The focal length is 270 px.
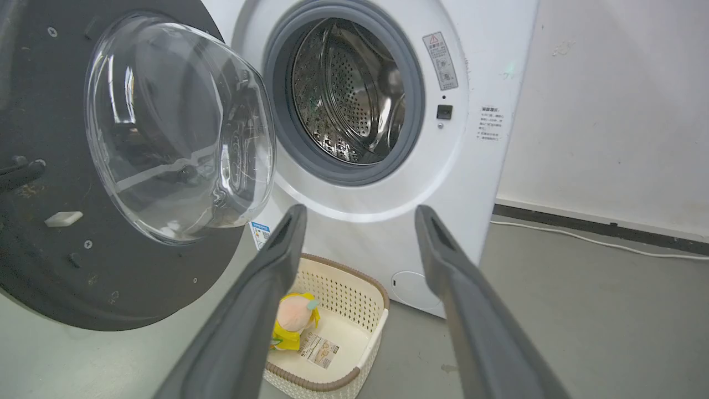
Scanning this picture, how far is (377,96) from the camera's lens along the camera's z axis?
2.701 feet

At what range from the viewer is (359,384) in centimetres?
46.1

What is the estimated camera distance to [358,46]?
752 millimetres

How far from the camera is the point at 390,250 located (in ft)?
1.904

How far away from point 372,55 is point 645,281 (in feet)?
3.161

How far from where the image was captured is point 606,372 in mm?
508

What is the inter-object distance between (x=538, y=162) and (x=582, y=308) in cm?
43.6

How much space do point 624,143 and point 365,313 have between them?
844 millimetres

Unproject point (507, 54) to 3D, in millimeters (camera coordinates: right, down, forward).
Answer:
(194, -180, 335)

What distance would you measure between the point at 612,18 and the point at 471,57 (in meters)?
0.601

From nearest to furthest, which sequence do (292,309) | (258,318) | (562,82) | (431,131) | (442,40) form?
(258,318) → (442,40) → (431,131) → (292,309) → (562,82)

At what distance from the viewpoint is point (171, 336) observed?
24.95 inches

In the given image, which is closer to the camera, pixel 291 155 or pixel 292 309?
pixel 292 309

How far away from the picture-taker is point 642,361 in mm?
517

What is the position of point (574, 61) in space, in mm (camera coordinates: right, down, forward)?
(589, -360, 695)

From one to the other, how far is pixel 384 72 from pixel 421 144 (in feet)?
1.374

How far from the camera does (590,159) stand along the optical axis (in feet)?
2.553

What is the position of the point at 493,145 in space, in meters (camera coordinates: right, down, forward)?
(0.205, -0.076, 0.392)

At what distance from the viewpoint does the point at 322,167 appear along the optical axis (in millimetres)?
602

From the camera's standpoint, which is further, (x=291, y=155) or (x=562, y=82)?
(x=562, y=82)

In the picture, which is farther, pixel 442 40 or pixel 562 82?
pixel 562 82

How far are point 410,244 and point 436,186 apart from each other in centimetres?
14.1

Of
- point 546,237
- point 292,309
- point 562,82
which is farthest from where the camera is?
point 546,237
